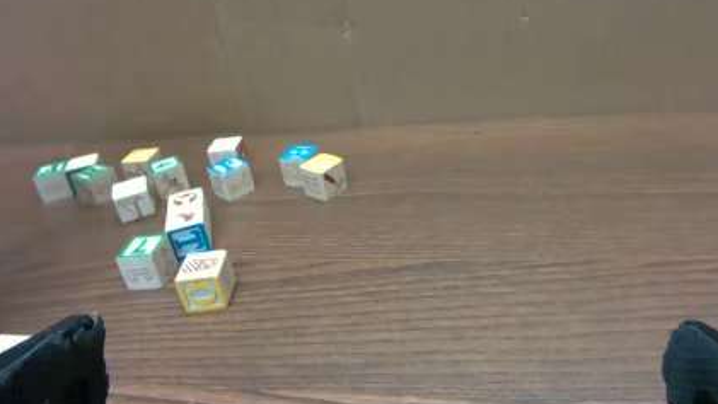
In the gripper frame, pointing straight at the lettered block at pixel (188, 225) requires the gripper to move down.
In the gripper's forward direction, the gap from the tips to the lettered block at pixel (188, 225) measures 0.301 m.
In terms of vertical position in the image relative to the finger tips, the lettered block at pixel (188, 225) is further up.
